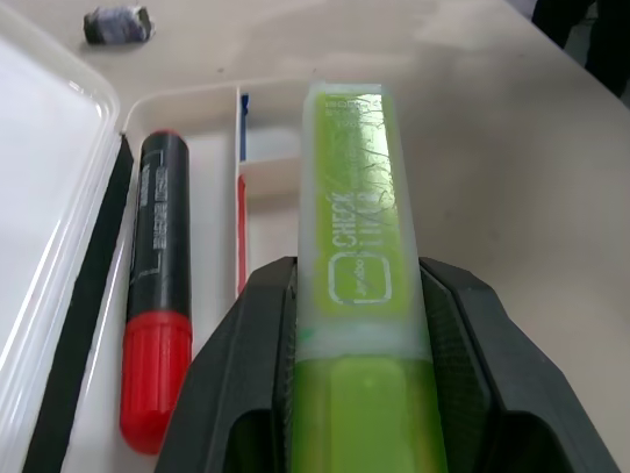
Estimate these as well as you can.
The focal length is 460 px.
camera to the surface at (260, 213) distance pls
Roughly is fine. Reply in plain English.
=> The surface at (260, 213) sits 17 centimeters from the camera.
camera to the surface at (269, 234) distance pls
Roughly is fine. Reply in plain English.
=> The surface at (269, 234) sits 16 centimeters from the camera.
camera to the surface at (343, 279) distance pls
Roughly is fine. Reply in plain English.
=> The surface at (343, 279) sits 9 centimeters from the camera.
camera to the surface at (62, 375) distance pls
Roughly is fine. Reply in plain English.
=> The surface at (62, 375) sits 12 centimeters from the camera.
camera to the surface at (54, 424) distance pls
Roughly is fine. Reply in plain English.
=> The surface at (54, 424) sits 11 centimeters from the camera.
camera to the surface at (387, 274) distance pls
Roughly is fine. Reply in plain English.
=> The surface at (387, 274) sits 9 centimeters from the camera.
